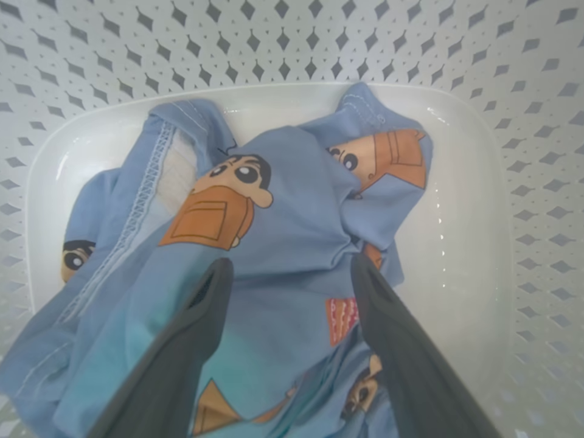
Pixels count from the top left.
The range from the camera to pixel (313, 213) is 4.3 in.
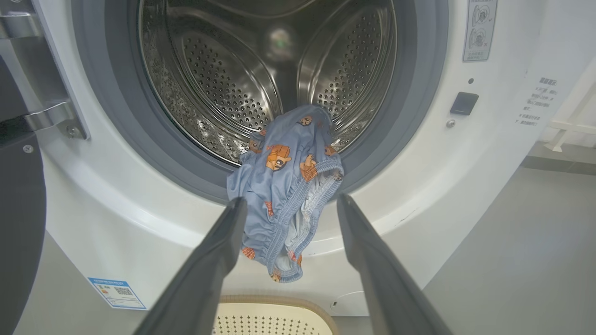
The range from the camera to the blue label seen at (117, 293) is 14.7 in.
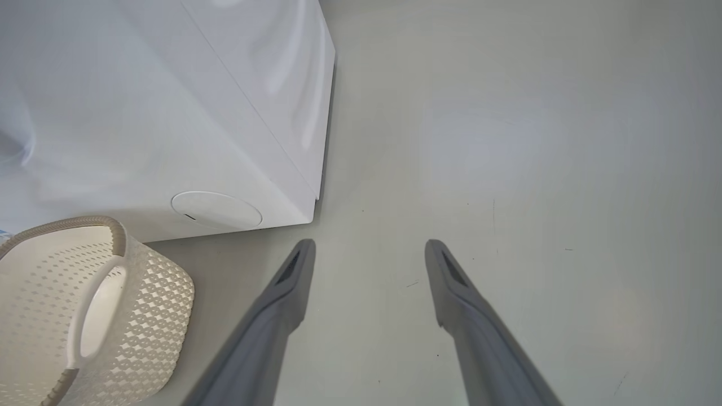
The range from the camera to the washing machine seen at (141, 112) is 8.3 in.
